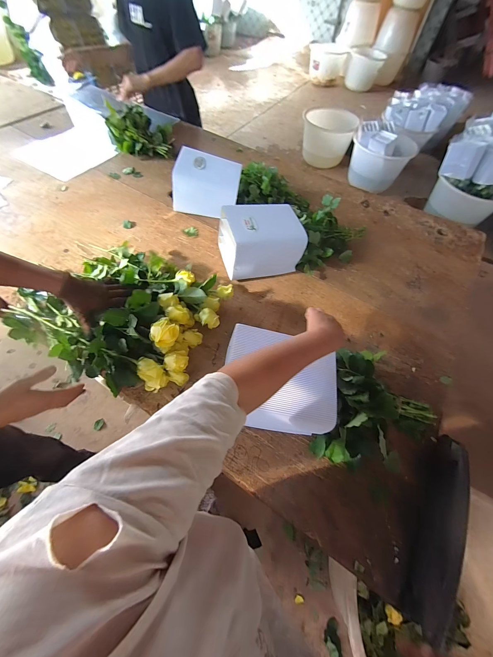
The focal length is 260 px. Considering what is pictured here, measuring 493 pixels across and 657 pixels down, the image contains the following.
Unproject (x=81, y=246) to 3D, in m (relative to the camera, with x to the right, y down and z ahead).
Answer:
(-0.528, -0.262, 0.821)

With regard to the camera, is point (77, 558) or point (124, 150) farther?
point (124, 150)

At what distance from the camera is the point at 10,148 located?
1081 mm

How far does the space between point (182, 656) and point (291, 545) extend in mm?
1205

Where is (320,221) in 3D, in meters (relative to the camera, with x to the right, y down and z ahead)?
(0.218, -0.316, 0.759)

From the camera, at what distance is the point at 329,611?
94.8cm

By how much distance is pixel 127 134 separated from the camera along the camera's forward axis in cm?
105.8

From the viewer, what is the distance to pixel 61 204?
92.2 cm

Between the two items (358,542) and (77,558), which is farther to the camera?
(358,542)

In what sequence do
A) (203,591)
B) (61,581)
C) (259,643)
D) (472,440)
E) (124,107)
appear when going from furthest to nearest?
(472,440) → (124,107) → (259,643) → (203,591) → (61,581)

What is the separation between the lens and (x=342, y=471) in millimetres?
523

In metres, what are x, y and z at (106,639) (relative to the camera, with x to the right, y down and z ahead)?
(-0.060, 0.134, 0.111)

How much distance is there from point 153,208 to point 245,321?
59.3cm

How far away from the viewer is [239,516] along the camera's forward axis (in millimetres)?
1106

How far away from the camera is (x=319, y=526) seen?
47.2 cm

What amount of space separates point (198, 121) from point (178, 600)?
183.9cm

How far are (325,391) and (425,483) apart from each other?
0.288m

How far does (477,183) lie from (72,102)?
9.122 ft

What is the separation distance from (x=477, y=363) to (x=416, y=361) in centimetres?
116.3

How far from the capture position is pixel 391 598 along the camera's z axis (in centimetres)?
42.0

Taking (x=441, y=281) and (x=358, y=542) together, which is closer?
(x=358, y=542)

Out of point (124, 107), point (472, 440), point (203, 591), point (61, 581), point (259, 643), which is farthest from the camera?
point (472, 440)

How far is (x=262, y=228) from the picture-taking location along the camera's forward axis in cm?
70.1
